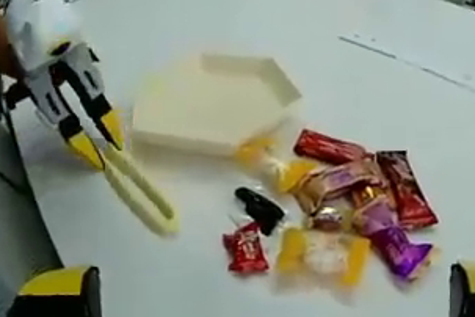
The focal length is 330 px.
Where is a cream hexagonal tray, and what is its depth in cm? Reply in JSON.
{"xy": [209, 102], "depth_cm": 43.1}
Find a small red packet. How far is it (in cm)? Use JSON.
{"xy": [243, 244], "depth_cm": 25.5}
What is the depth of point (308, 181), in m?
0.306
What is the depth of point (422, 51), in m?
0.594
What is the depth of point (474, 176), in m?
0.322
